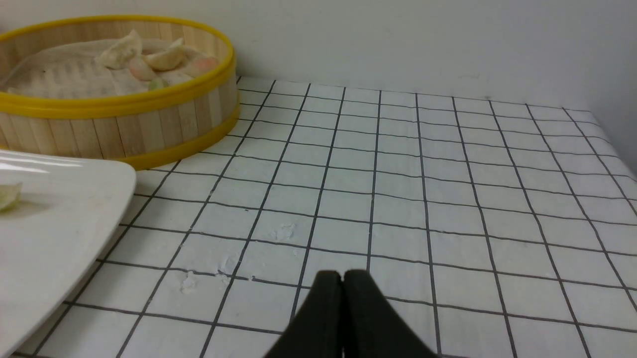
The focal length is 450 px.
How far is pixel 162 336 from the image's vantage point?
0.28m

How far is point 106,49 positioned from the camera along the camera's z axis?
0.51m

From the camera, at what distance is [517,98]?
1.902ft

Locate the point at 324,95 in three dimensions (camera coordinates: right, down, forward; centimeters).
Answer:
(-0.4, -11.6, 57.2)

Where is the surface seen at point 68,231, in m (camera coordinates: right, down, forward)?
(-0.198, 0.034, 0.347)

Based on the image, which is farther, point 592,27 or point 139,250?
point 592,27

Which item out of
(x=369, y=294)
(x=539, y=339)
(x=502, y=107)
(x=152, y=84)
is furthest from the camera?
(x=502, y=107)

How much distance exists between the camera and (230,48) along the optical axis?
488mm

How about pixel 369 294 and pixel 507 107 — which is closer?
pixel 369 294

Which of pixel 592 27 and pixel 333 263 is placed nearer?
pixel 333 263

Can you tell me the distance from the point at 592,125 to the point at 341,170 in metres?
0.32

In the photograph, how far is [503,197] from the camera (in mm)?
416

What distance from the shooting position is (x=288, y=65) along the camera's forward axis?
59.1cm

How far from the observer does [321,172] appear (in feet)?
1.42

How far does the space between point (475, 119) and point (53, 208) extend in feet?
1.45

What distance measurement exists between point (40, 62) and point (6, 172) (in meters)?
0.18

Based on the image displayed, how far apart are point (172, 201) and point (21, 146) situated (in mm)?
151

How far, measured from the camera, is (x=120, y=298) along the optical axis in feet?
0.99

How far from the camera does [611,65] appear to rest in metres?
0.54

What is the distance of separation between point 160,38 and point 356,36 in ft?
0.78

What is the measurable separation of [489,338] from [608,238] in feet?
0.54

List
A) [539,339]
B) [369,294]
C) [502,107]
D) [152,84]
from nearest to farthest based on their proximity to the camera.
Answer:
1. [369,294]
2. [539,339]
3. [152,84]
4. [502,107]

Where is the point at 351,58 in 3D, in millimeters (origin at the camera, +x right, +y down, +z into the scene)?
(30, -164, 574)
